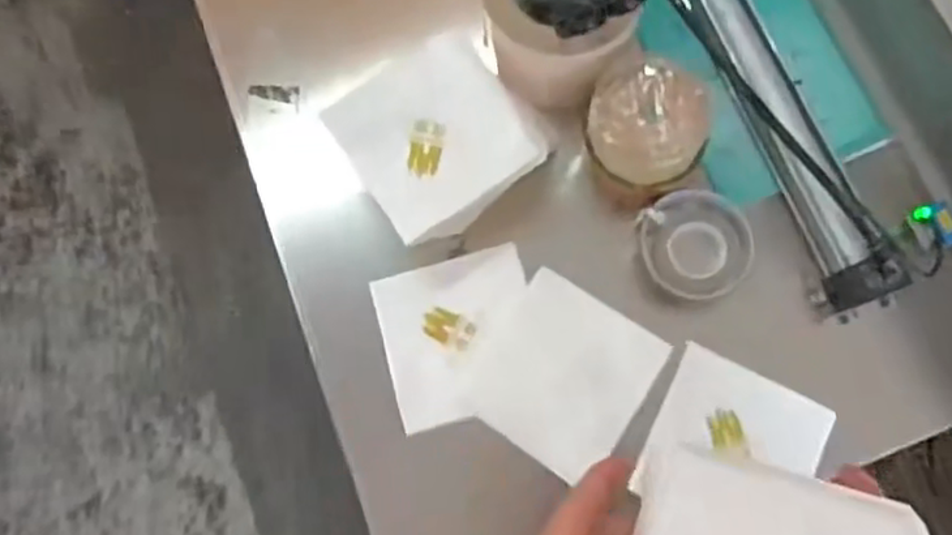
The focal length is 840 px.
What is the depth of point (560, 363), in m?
0.609
